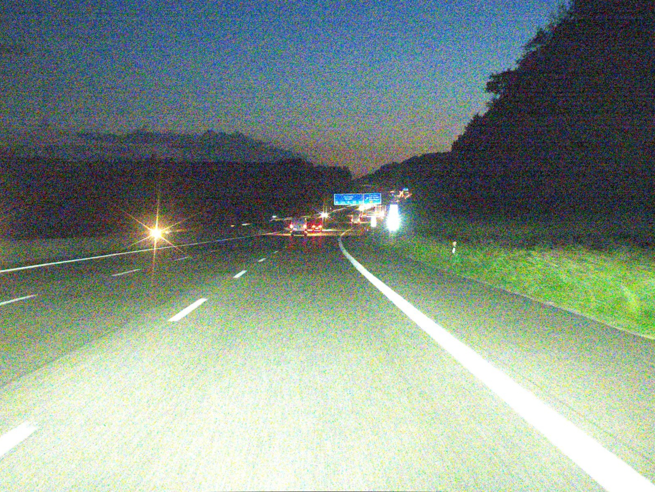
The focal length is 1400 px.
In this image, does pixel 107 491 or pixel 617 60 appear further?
pixel 617 60

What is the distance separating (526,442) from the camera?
9977 mm

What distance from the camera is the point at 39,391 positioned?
1277cm

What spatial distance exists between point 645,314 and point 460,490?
44.2ft

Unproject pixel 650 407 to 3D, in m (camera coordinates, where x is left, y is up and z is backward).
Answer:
(-2.77, -1.37, -12.03)

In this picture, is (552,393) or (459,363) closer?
(552,393)

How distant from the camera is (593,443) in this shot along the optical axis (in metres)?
10.0

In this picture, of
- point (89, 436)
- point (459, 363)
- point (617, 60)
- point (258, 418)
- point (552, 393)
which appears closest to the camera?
point (89, 436)

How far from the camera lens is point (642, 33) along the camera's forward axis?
76765 mm

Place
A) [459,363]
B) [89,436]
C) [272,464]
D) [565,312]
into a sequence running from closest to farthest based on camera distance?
[272,464]
[89,436]
[459,363]
[565,312]

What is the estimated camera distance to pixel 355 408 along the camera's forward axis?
11.8 meters

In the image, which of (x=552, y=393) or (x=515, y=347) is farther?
(x=515, y=347)

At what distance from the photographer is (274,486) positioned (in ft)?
27.0

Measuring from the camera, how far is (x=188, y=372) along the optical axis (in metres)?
14.4

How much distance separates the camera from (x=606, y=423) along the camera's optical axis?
11.0 meters

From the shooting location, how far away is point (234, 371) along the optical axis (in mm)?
14522

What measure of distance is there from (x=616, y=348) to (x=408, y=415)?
22.4 ft

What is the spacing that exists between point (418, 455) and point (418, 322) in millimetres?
12594

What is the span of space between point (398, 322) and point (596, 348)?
490 cm

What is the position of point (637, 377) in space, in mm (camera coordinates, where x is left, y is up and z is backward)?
(-3173, -1335, -14367)

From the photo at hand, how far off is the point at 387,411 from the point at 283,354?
501 cm

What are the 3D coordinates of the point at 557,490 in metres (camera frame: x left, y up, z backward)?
(-1.34, -1.42, -8.20)

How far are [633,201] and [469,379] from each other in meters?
40.0
